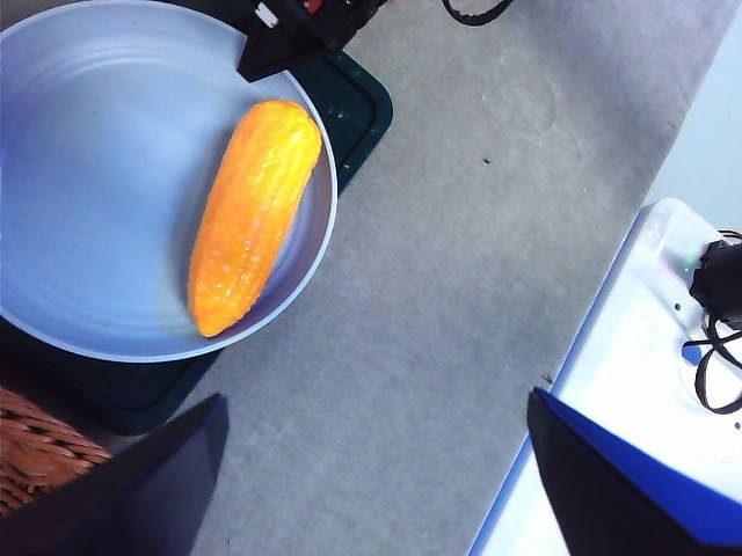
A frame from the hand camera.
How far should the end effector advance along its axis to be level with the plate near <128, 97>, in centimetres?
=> Around 22.9 centimetres.
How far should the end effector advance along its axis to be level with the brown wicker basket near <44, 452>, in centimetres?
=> Around 8.4 centimetres.
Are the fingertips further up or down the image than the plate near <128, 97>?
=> Down.
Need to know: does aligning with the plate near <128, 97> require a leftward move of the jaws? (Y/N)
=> Y.
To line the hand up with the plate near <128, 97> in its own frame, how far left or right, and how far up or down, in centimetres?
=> Left: 15.1 centimetres and up: 6.2 centimetres.
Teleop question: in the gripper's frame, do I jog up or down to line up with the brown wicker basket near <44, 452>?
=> Down.
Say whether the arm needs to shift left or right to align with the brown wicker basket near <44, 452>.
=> Left.
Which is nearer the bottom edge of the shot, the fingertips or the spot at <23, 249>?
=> The fingertips.
